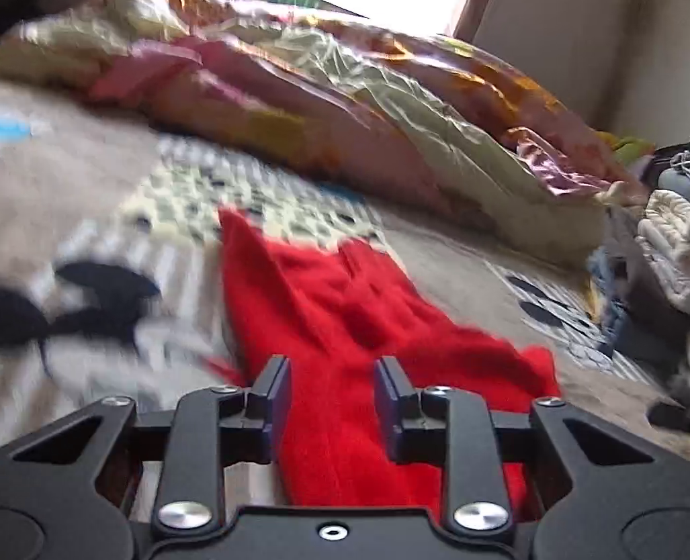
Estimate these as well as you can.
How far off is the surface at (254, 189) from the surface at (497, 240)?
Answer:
19.1 in
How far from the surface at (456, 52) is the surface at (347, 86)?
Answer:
15.4 in
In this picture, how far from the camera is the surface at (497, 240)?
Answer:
35.5 in
